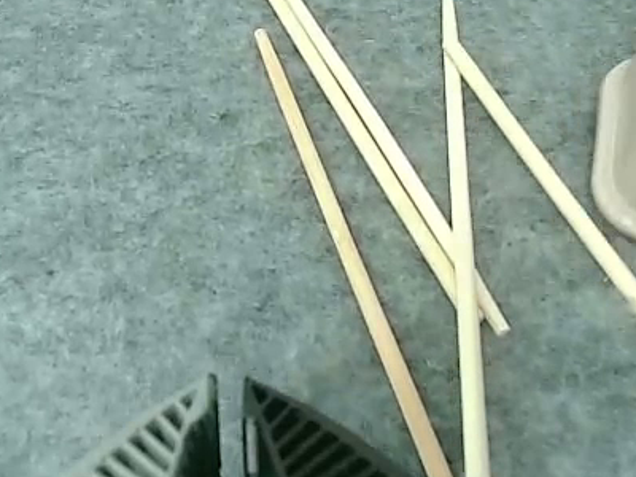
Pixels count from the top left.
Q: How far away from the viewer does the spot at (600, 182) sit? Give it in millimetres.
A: 235 mm
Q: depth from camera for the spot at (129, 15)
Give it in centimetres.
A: 27.5 cm
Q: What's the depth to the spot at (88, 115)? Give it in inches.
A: 9.6 in
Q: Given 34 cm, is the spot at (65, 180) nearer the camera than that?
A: Yes
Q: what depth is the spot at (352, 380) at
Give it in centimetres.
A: 19.3 cm
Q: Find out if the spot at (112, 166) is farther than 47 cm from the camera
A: No
